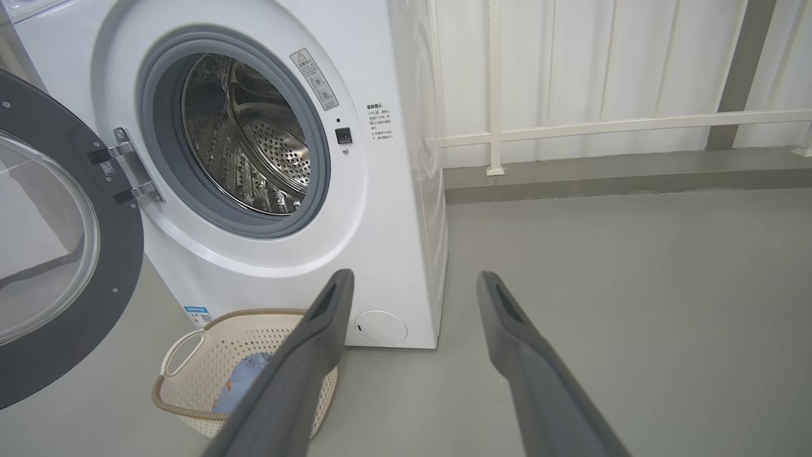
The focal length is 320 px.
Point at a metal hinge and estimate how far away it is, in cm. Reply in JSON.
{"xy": [142, 186], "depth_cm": 54.5}
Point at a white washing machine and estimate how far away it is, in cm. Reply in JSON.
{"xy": [255, 102], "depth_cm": 73.0}
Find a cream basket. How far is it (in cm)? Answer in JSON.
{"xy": [243, 334], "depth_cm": 67.1}
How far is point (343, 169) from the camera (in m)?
0.48
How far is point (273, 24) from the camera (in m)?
0.40
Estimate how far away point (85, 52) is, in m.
0.45
